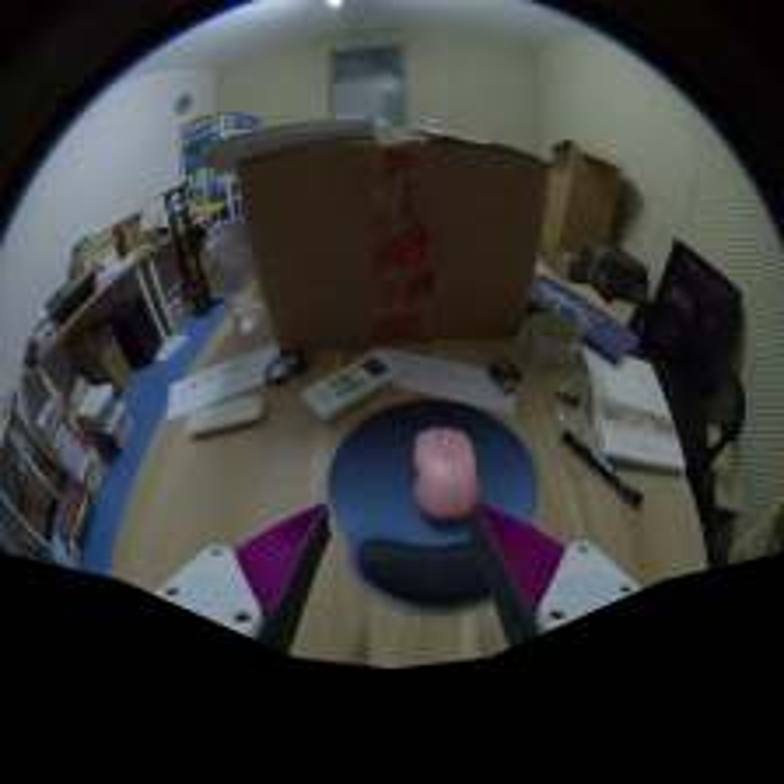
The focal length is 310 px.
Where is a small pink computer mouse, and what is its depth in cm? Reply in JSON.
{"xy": [442, 467], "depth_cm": 28.1}
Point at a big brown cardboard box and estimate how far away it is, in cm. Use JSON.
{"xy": [386, 232], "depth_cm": 35.5}
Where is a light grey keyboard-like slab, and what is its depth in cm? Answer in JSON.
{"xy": [355, 383], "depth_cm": 40.4}
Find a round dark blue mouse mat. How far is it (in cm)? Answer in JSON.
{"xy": [449, 526], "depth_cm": 27.4}
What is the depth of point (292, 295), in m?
0.40
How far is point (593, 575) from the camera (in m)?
0.07
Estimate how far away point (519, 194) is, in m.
0.33
